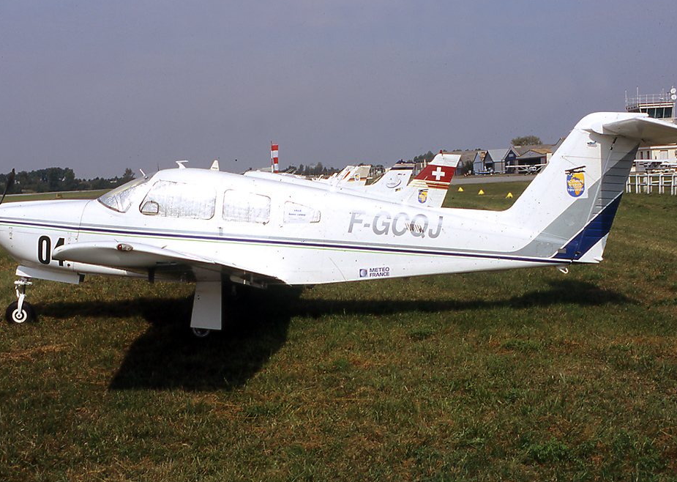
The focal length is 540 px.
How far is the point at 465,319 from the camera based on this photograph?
7.48 meters

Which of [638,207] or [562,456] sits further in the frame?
[638,207]

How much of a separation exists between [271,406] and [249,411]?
21cm

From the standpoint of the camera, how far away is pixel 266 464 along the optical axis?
413 centimetres

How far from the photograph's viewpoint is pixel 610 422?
461cm

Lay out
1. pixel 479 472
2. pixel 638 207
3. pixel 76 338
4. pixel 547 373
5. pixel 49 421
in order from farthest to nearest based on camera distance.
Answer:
1. pixel 638 207
2. pixel 76 338
3. pixel 547 373
4. pixel 49 421
5. pixel 479 472

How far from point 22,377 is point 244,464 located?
307 cm

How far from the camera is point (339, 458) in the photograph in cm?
419

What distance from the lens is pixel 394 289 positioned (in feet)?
31.6

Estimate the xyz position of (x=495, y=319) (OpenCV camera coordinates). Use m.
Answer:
(2.16, 1.08, 7.44)

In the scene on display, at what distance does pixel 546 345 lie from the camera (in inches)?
254

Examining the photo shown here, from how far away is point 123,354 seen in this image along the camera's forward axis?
6.47m

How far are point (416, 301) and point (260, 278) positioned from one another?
10.1ft

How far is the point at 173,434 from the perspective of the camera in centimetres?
456

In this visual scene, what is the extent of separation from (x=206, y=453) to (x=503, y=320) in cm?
457

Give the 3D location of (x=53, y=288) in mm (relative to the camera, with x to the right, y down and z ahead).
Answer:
(-5202, 860, 9789)

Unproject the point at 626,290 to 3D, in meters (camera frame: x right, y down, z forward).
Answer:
(4.79, 0.82, 8.95)

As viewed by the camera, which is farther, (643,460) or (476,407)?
(476,407)

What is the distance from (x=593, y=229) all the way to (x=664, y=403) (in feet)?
10.2

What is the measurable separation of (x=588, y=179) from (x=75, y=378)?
6.87 metres

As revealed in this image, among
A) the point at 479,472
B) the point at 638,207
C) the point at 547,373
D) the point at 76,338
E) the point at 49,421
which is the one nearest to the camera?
the point at 479,472

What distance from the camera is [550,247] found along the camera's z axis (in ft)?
24.6
